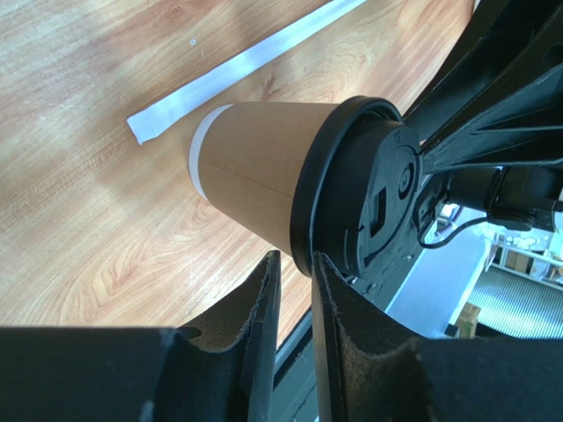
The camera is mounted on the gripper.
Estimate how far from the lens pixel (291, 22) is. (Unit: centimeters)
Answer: roughly 23.6 cm
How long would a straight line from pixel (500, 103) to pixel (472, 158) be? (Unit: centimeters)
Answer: roughly 3.8 cm
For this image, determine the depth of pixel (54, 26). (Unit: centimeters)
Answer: roughly 14.8 cm
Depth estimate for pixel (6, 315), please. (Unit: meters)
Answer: roughly 0.165 m
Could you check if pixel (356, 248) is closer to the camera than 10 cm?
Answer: no
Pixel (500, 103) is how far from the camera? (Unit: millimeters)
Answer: roughly 168 mm
